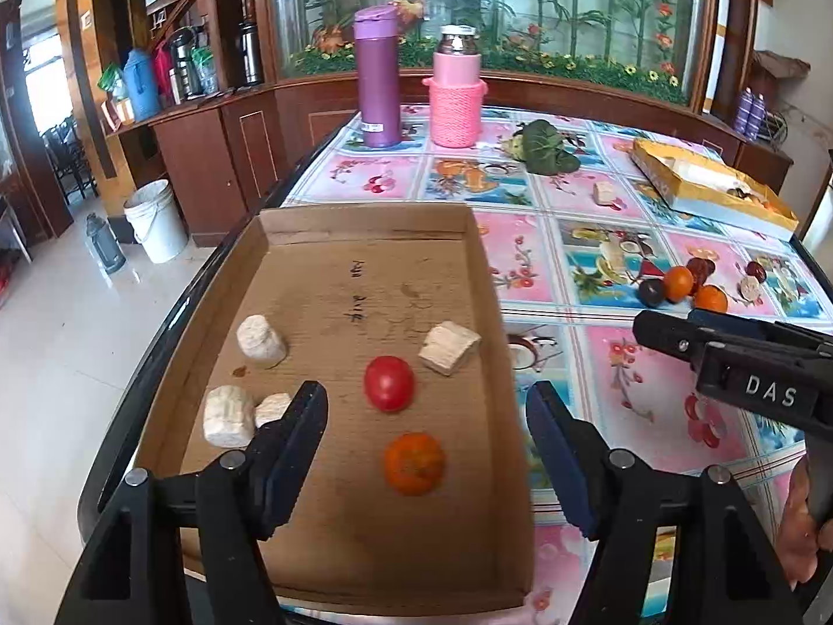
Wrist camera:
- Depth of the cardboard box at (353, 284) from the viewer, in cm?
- 29.1 cm.
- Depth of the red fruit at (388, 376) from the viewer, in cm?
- 19.8 cm.
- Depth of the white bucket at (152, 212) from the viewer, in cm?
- 136.3 cm.
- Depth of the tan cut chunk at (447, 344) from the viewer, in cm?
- 21.6 cm.
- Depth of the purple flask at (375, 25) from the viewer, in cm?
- 39.1 cm.
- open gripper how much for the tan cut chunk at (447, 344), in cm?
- 3.2 cm.
